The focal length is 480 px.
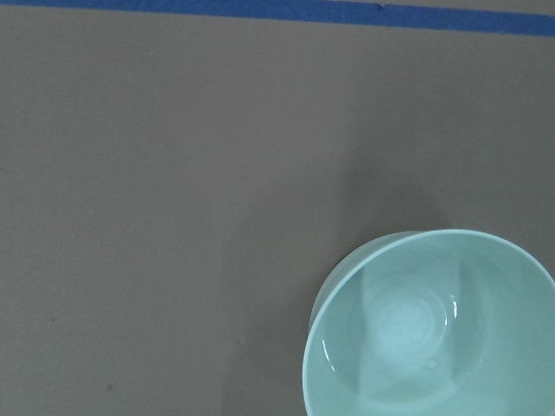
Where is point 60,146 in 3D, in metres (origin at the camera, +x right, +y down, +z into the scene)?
(-0.098, -0.028, 0.215)

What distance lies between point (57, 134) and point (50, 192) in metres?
0.026

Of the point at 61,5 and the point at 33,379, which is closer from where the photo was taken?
the point at 61,5

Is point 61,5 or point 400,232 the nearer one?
point 61,5

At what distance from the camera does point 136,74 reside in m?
0.213

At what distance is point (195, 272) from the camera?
23.1 cm

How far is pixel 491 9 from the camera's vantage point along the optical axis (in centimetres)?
22.6

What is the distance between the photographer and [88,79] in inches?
8.33

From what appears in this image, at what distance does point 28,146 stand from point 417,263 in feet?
0.627

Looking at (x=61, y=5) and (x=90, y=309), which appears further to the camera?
(x=90, y=309)

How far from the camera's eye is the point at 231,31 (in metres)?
0.215

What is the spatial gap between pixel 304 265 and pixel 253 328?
0.133ft

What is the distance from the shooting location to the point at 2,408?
23.3 centimetres

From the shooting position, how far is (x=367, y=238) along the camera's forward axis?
23.8 cm

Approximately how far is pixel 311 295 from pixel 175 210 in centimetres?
7.9

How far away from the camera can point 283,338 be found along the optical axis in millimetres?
241

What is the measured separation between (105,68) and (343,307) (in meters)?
0.158

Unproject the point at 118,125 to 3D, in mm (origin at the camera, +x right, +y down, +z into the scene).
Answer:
(-72, -38, 216)

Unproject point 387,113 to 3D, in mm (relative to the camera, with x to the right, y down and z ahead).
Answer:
(53, -45, 229)

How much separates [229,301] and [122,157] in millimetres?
85

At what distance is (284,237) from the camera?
23.3cm
